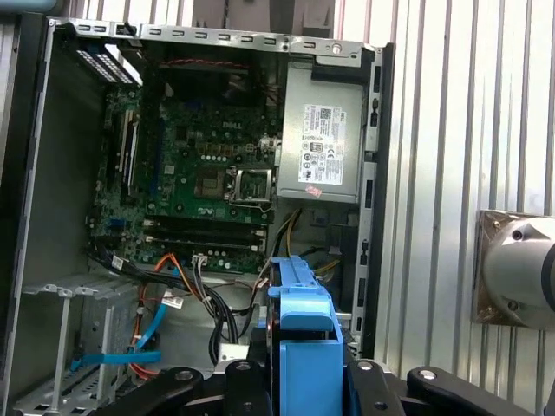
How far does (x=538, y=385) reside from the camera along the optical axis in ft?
1.575

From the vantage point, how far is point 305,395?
4.56 inches

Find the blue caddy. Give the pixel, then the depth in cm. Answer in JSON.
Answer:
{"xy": [303, 347], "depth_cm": 11.8}

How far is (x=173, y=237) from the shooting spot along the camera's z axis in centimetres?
46.0

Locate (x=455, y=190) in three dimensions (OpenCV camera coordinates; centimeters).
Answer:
(26.0, -3.1, 49.4)

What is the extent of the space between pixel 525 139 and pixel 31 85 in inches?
24.49

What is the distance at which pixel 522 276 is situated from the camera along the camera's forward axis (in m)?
0.415

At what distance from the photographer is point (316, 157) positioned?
334 millimetres

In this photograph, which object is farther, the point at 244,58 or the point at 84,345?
the point at 84,345

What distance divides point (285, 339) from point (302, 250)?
1.158 feet

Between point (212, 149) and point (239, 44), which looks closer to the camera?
point (239, 44)

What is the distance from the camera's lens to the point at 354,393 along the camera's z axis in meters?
0.100

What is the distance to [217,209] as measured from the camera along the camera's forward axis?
47.1 cm

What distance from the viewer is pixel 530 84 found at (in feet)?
1.652

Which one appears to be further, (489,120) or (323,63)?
(489,120)

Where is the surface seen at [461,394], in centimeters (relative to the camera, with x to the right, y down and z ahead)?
(5.5, 5.4, 10.1)

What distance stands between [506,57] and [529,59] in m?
0.035

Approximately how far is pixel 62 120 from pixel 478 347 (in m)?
0.607
